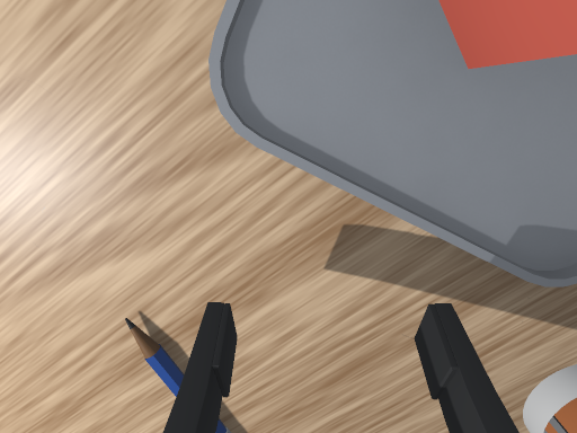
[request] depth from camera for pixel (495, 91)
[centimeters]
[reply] 12.6 cm
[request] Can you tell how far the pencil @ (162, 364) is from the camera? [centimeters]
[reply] 16.1 cm
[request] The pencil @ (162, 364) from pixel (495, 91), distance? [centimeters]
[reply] 18.4 cm
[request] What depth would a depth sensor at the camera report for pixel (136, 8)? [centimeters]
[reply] 11.8 cm
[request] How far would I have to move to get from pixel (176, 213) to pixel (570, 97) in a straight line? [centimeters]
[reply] 16.1 cm
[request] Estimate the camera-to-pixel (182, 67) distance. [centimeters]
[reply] 12.5 cm
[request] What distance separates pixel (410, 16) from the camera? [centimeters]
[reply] 11.7 cm
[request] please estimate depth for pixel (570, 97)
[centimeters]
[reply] 12.7 cm
